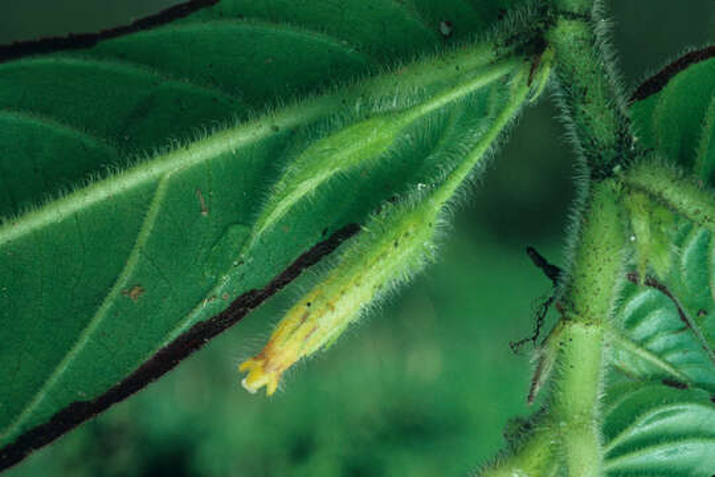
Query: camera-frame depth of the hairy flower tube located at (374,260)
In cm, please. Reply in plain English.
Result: The depth of the hairy flower tube located at (374,260) is 10.9cm.
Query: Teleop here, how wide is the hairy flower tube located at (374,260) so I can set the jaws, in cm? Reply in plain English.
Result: Measured across, the hairy flower tube located at (374,260) comes to 0.7cm.
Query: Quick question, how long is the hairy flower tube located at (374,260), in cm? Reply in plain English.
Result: The longest side of the hairy flower tube located at (374,260) is approximately 4.8cm.
